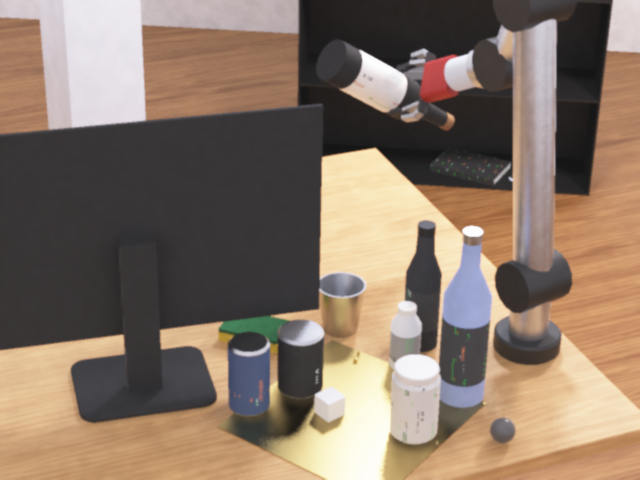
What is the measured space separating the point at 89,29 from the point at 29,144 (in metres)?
1.581

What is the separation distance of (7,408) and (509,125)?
249.3cm

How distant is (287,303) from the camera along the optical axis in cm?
234.9

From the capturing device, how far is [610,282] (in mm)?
3850

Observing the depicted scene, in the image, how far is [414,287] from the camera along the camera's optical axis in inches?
94.38

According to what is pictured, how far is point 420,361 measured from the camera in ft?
7.244

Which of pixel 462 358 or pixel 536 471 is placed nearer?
pixel 462 358

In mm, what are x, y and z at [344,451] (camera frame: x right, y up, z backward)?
(37, -323, -2211)

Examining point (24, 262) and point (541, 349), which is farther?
point (541, 349)

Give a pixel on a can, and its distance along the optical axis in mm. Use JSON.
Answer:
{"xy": [248, 374], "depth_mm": 2240}

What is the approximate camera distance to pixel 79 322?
7.425 feet

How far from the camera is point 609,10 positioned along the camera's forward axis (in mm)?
4009

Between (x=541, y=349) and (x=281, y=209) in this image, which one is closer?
(x=281, y=209)

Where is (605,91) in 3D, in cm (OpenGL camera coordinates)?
(97.8, 50.9, -496.2)

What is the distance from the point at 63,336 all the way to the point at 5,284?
13.3 centimetres

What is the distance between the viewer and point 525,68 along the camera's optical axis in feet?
7.327

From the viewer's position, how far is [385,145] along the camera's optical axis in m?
4.534

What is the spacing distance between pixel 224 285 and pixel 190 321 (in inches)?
3.22
